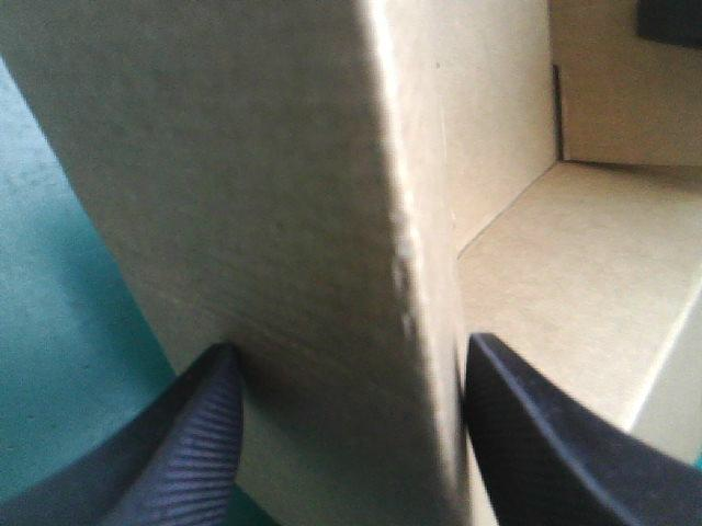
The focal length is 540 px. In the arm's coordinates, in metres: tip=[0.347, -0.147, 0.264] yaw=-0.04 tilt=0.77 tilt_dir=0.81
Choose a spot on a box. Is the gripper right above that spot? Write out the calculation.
Box: pixel (275, 164)
Where the gripper would land: (353, 378)
Offset right in the picture: about -0.036 m
Offset up in the picture: about 0.033 m
Picture right, in the arm's axes = (cos(yaw), sin(yaw)) = (cos(-0.04), sin(-0.04)) = (0.999, -0.040)
Picture up, in the arm's axes = (-sin(yaw), cos(yaw)) = (0.040, 0.999)
Move = offset right * picture right + offset up * picture up = -0.036 * (0.999, -0.040) + 0.033 * (0.040, 0.999) = (-0.035, 0.034) m
New position = tip + move = (0.347, -0.147) + (-0.035, 0.034) = (0.312, -0.113) m
Length of the move = sqrt((-0.035)^2 + 0.034^2) = 0.049 m
Lined up (within 0.02 m)? 0.049 >= 0.02, so no
